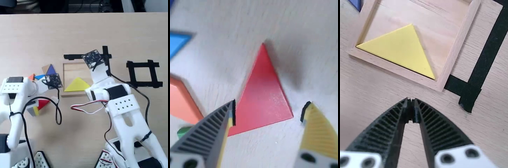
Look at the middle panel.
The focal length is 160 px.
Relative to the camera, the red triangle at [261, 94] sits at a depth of 140 mm.
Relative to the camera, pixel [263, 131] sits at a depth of 160 mm.
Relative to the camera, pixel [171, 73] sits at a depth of 142 mm.
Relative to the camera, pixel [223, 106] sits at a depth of 115 mm.
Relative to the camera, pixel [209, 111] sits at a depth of 155 mm.
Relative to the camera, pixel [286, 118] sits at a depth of 148 mm.
